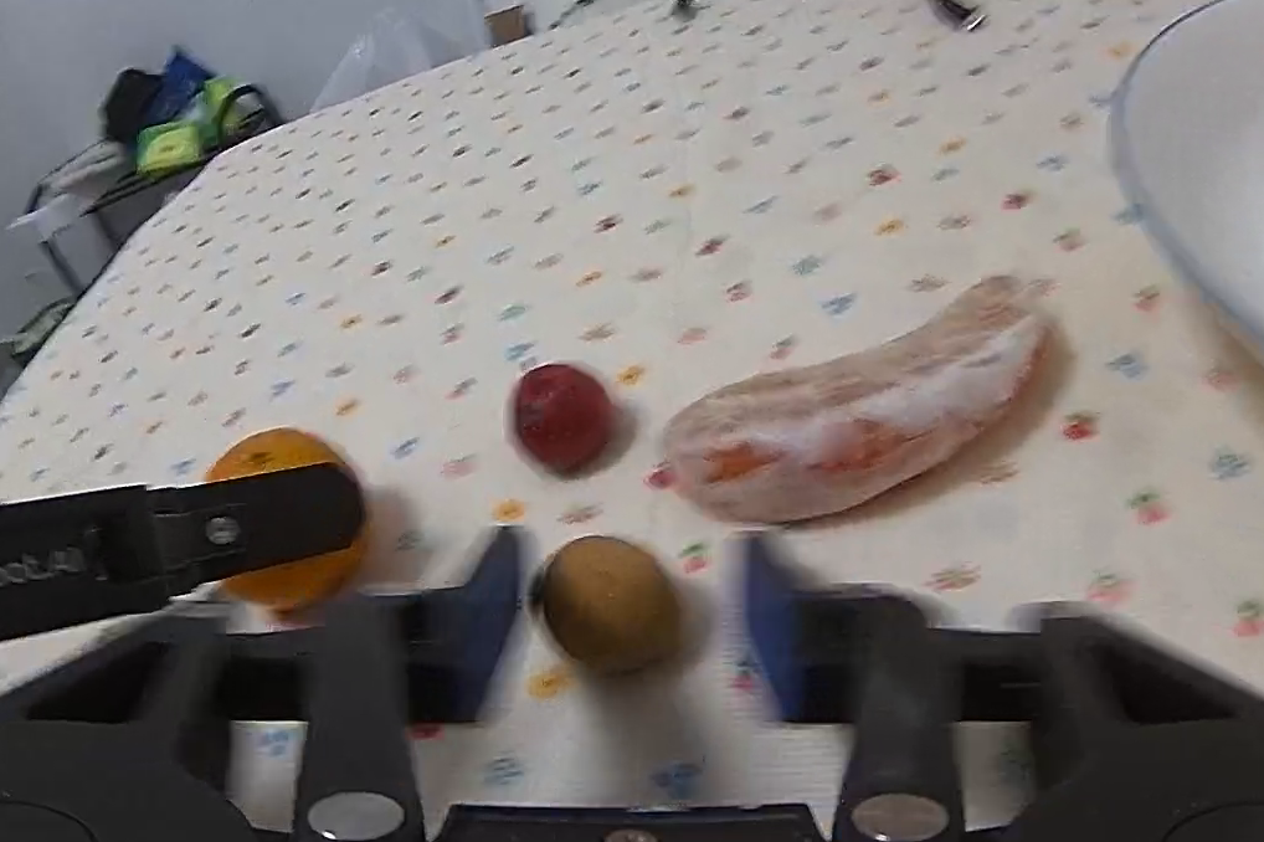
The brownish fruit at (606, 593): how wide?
0.9 in
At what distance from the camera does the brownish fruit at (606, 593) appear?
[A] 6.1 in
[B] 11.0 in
A
